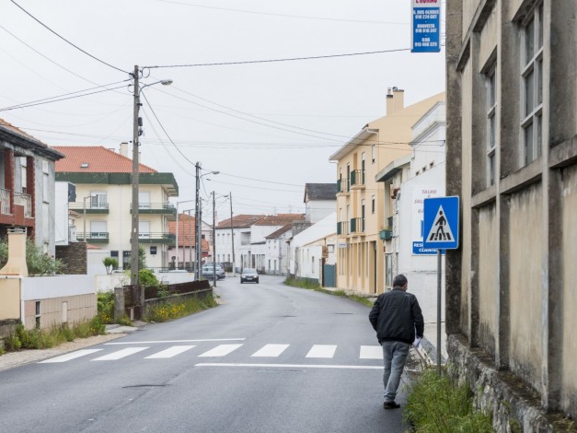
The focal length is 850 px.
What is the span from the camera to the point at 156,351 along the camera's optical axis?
63.4 feet

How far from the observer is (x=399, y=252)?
114ft

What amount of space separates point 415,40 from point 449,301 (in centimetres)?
534

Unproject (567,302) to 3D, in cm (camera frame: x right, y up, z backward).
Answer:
(191, -59, -587)

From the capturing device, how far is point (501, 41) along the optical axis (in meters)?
8.59

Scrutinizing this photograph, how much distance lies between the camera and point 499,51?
8.68 metres

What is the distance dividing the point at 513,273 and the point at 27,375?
9754 millimetres

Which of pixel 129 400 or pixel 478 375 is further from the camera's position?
pixel 129 400

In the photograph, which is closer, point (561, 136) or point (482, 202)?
point (561, 136)

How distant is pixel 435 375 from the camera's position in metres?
11.4

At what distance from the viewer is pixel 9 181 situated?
102 ft

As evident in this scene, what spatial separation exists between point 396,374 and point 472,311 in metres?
1.30

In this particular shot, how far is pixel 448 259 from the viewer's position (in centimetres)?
1272

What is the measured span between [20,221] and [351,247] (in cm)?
3051

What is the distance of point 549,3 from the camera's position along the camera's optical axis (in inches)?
244

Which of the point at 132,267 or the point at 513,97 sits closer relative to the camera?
the point at 513,97

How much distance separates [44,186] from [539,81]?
33.1 metres

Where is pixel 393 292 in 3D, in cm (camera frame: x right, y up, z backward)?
(140, -101, -1139)

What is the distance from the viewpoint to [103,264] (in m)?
68.4

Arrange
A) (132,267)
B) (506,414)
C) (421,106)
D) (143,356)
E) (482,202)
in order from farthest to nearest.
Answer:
(421,106) → (132,267) → (143,356) → (482,202) → (506,414)

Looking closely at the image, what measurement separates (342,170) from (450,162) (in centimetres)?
5150

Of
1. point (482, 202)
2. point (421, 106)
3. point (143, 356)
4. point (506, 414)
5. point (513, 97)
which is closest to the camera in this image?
point (506, 414)

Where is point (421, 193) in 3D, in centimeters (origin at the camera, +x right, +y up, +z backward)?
(460, 78, -2949)
